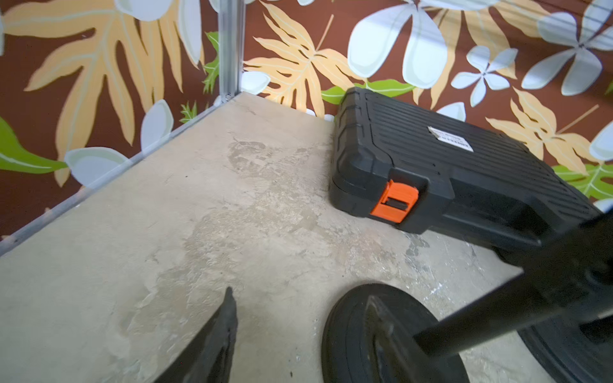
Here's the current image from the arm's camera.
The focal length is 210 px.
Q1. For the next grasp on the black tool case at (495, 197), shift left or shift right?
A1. right

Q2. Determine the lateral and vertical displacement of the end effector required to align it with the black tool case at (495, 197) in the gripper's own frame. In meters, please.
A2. right 0.237, then down 0.041

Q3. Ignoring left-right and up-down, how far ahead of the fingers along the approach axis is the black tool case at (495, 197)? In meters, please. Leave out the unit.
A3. 0.170

